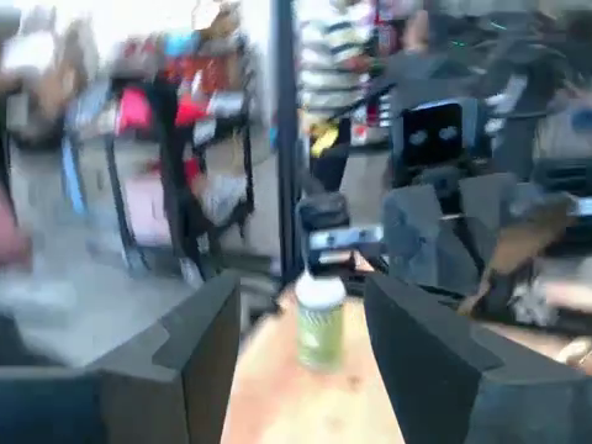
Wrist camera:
> Please identify which of the surface at 410,411 and the surface at 119,328 is nearest the camera.
the surface at 410,411
> How far back is the surface at 386,375 relative to the surface at 560,426, as seen by the camera? Measure in meters.
0.05 meters
> How far would I have to move to get from the surface at 386,375 to the surface at 560,426 in a straight line? Measure in meters.
0.05 meters
